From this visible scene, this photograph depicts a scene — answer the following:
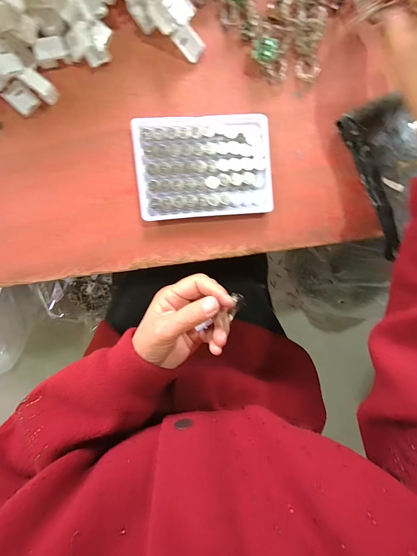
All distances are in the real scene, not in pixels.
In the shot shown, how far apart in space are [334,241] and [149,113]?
0.761ft

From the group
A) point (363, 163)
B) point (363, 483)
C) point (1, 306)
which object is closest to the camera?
point (363, 483)

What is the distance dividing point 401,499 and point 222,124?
329mm

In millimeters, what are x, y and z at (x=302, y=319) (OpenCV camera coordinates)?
(308, 137, 904)

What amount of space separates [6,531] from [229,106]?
389 millimetres

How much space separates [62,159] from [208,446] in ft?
0.994

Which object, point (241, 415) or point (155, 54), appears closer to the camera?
point (155, 54)

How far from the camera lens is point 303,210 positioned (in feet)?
0.974

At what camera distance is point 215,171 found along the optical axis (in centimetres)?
26.7

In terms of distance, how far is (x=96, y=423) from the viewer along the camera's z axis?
259mm

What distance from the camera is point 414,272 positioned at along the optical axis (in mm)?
246

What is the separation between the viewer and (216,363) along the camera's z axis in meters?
0.386

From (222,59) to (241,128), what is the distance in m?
0.071

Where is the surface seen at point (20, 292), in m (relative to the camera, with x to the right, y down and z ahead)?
(-0.445, 0.034, 0.651)

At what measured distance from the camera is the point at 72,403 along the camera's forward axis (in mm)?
262

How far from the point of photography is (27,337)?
0.698 metres

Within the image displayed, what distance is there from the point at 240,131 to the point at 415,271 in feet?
0.681

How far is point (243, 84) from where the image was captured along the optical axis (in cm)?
27.7

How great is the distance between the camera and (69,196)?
0.265 meters

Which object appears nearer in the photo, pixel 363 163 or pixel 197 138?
pixel 197 138

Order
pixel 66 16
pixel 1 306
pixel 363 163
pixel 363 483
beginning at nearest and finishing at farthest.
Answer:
pixel 363 483 < pixel 66 16 < pixel 363 163 < pixel 1 306

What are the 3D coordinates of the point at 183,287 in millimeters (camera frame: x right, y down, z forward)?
(-24, 9, 269)
